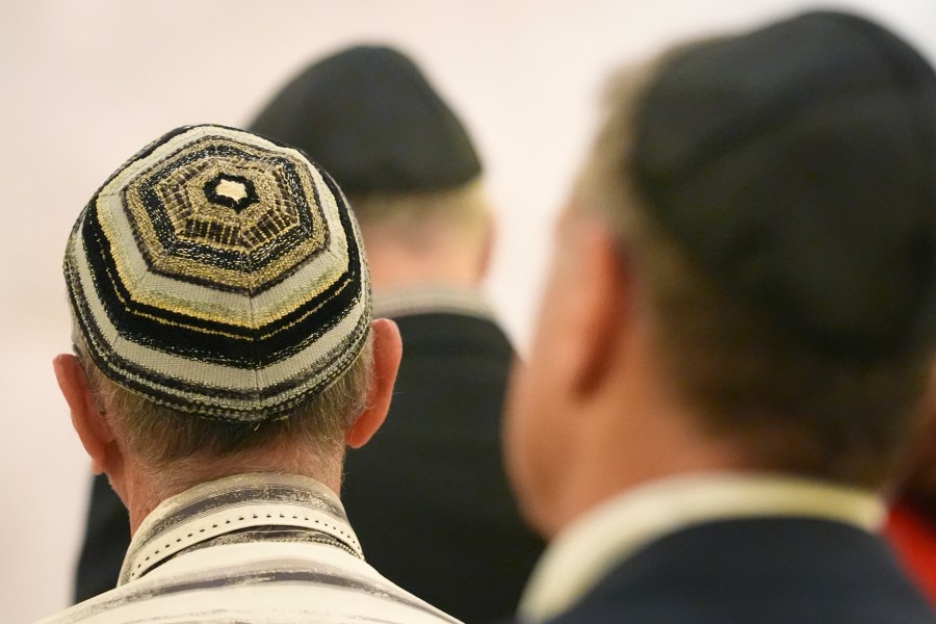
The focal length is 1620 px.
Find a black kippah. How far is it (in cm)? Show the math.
Location: (372, 123)
Edge pixels: (281, 92), (478, 160)
Size in the image = √((478 − 281)² + (160 − 92)²) = 208 px
Real size ≈ 16.8 cm
Distance = focal length × real size ÷ size in the image = 1620 × 16.8 ÷ 208 = 130.8 cm
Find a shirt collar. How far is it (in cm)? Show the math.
Location: (234, 517)
Edge pixels: (134, 536), (336, 496)
Size in the image = √((336 − 134)² + (536 − 496)²) = 206 px
Real size ≈ 11.0 cm
Distance = focal length × real size ÷ size in the image = 1620 × 11.0 ÷ 206 = 86.5 cm
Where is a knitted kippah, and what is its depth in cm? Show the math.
Location: (218, 277)
Edge pixels: (81, 214), (364, 341)
Size in the image = √((364 − 81)² + (341 − 214)²) = 310 px
Real size ≈ 16.4 cm
Distance = focal length × real size ÷ size in the image = 1620 × 16.4 ÷ 310 = 85.7 cm
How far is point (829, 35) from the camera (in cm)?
65.0
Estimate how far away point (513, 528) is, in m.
1.10
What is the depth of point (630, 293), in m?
0.64
